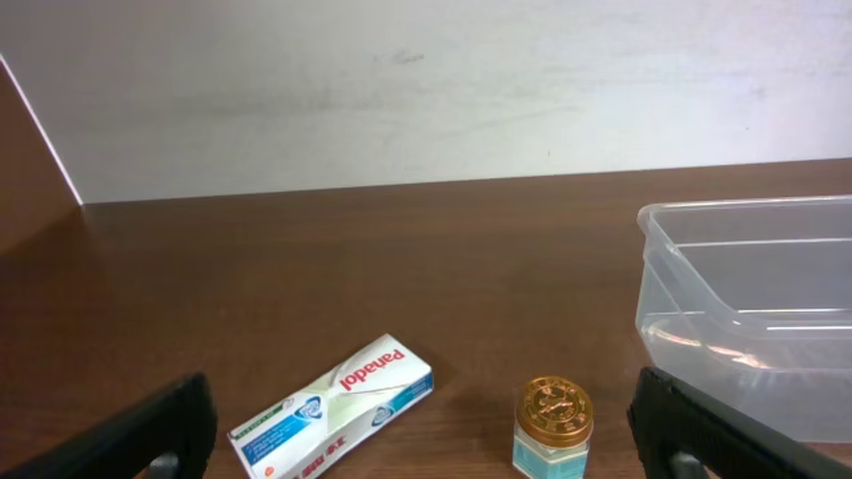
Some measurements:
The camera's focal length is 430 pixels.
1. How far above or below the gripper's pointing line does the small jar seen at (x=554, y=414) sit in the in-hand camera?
10.8 cm down
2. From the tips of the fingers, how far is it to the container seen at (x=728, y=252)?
32.1 cm
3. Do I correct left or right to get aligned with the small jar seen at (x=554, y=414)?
right
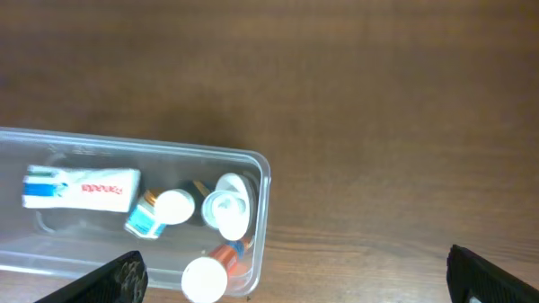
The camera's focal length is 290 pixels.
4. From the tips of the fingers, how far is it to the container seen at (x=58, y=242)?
40.6 cm
